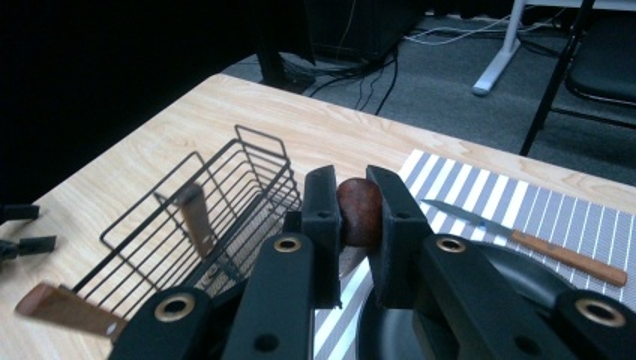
Operator: Work out how far the point at 609,170 is from the camera's viewpoint.
[A] 53.8 cm
[B] 108.5 cm
[C] 218.6 cm
[D] 26.7 cm
Robot: B
Operator: Compute the depth of the wooden-handled knife seen at 527,242 in camera coordinates.
[A] 56.4 cm
[B] 20.7 cm
[C] 34.1 cm
Robot: C
Operator: Out of the point at 197,257 and the point at 528,261, which is closer in?
[A] the point at 528,261
[B] the point at 197,257
Robot: A
Operator: how much deeper in the frame is the point at 245,191 than the point at 495,234
[A] 11.2 cm
[B] 15.8 cm
Robot: A
Operator: From this vantage point, how far off is the point at 491,144?
[A] 124.9 cm
[B] 379.2 cm
[C] 217.6 cm
Robot: A
Operator: In the actual world, the wooden-handled knife seen at 527,242 is how far from the point at 495,234?
[A] 1.7 cm
[B] 3.1 cm
Robot: B
